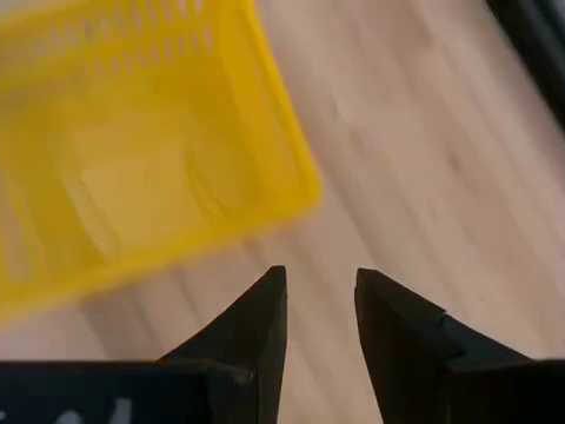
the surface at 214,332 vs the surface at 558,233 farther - The surface at 558,233.
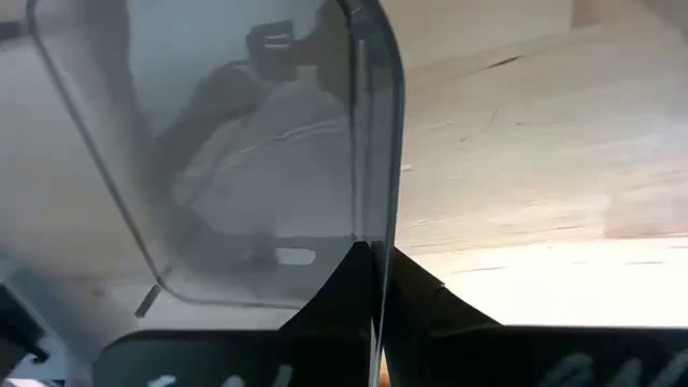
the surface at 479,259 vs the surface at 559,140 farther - The surface at 479,259.
